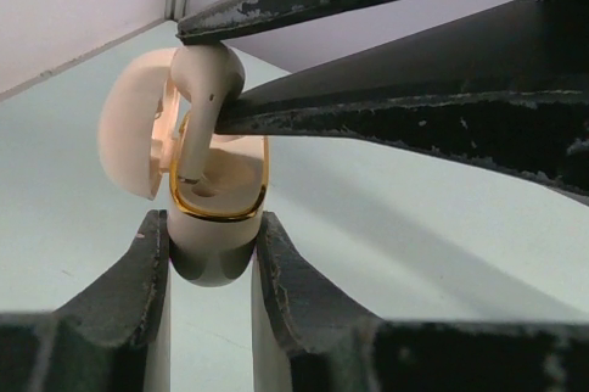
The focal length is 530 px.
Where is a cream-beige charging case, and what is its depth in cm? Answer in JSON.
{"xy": [217, 164], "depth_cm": 12.7}
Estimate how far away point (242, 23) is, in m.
0.10
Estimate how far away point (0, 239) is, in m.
0.47
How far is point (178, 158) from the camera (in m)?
0.12
